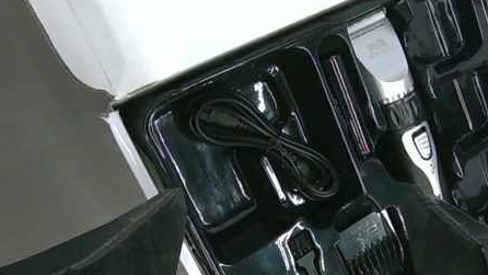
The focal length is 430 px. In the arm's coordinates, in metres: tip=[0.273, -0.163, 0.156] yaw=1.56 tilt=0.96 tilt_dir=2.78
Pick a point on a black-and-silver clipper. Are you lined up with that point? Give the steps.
Black-and-silver clipper: pixel (406, 149)
Where the gripper would land, going straight down: (204, 176)
Gap right in the image ≈ 0.127 m
Gap up in the image ≈ 0.015 m
Image right, in the arm's axes = (cos(yaw), sin(yaw)) = (cos(1.56), sin(1.56)) = (0.011, 1.000)
Image up, in the arm's axes = (-sin(yaw), cos(yaw)) = (-1.000, 0.011)
Move = gap right × image right + gap up × image up = 0.127 × (0.011, 1.000) + 0.015 × (-1.000, 0.011) = (-0.014, 0.127) m
Target = tip + move = (0.273, -0.163) + (-0.014, 0.127) = (0.259, -0.036) m
Length of the move = √((-0.014)² + 0.127²) = 0.128 m
Lined up (within 0.02 m)? 0.128 ≥ 0.02, so no
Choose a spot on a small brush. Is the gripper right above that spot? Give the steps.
Small brush: pixel (301, 244)
Where the gripper would land, going straight down: (204, 176)
Gap right in the image ≈ 0.047 m
Gap up in the image ≈ -0.040 m
Image right, in the arm's axes = (cos(yaw), sin(yaw)) = (cos(1.56), sin(1.56)) = (0.011, 1.000)
Image up, in the arm's axes = (-sin(yaw), cos(yaw)) = (-1.000, 0.011)
Move = gap right × image right + gap up × image up = 0.047 × (0.011, 1.000) + (-0.040) × (-1.000, 0.011) = (0.041, 0.047) m
Target = tip + move = (0.273, -0.163) + (0.041, 0.047) = (0.314, -0.116) m
Length of the move = √(0.041² + 0.047²) = 0.062 m
Lined up (within 0.02 m)? 0.062 ≥ 0.02, so no
